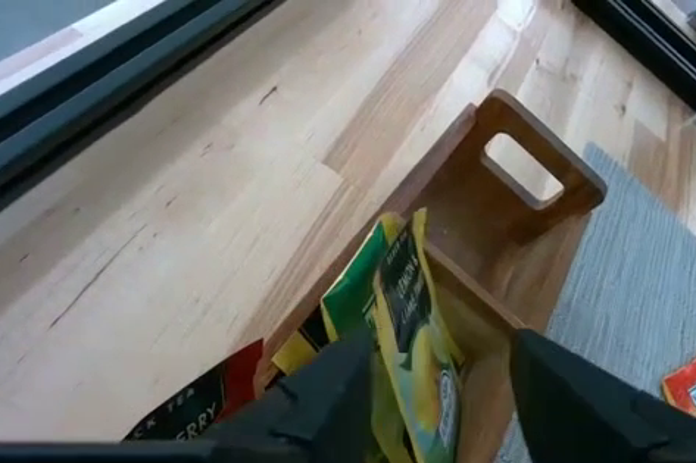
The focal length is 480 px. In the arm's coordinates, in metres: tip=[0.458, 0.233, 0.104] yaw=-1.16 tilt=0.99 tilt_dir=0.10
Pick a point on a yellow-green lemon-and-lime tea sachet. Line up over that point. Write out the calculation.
Yellow-green lemon-and-lime tea sachet: at (414, 346)
Where the gripper would land: (401, 389)
Error right in the picture ≈ 0.004 m
Error up in the picture ≈ 0.015 m
Picture right, in the arm's axes = (cos(yaw), sin(yaw)) = (cos(-1.16), sin(-1.16)) = (0.399, -0.917)
Picture up, in the arm's axes = (-sin(yaw), cos(yaw)) = (0.917, 0.399)
Move = error right × picture right + error up × picture up = 0.004 × (0.399, -0.917) + 0.015 × (0.917, 0.399) = (0.015, 0.002) m
Target = tip + move = (0.458, 0.233) + (0.015, 0.002) = (0.473, 0.235) m
Distance to move = √(0.015² + 0.002²) = 0.015 m
Already lined up (within 0.02 m)? 0.015 < 0.02, so yes
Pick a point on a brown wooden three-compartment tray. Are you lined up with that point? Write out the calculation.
Brown wooden three-compartment tray: at (526, 257)
Where the gripper would land: (401, 389)
Error right in the picture ≈ 0.077 m
Error up in the picture ≈ 0.084 m
Picture right, in the arm's axes = (cos(yaw), sin(yaw)) = (cos(-1.16), sin(-1.16)) = (0.399, -0.917)
Picture up, in the arm's axes = (-sin(yaw), cos(yaw)) = (0.917, 0.399)
Move = error right × picture right + error up × picture up = 0.077 × (0.399, -0.917) + 0.084 × (0.917, 0.399) = (0.108, -0.037) m
Target = tip + move = (0.458, 0.233) + (0.108, -0.037) = (0.566, 0.196) m
Distance to move = √(0.108² + (-0.037)²) = 0.114 m
Lined up (within 0.02 m)? 0.114 ≥ 0.02, so no
